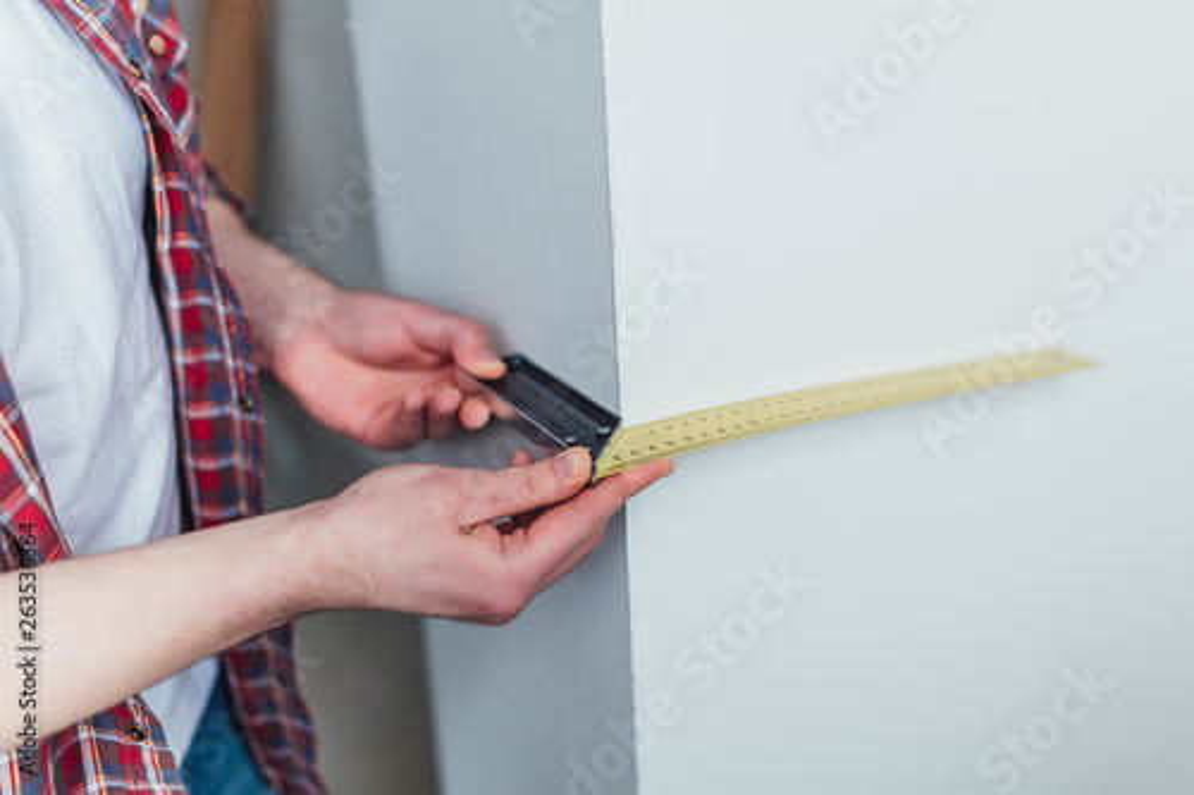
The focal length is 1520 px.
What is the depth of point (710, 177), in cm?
74.6
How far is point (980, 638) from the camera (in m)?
0.918
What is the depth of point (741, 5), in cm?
72.3
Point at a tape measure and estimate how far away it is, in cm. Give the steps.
Location: (736, 421)
Opposite edges: (502, 416), (1090, 364)
Apparent span = sqrt((1090 - 502)^2 + (416 - 364)^2) = 590 px
Physical span: about 31.0 cm
Distance = focal length * physical span / apparent span = 1520 * 31.0 / 590 = 79.9 cm
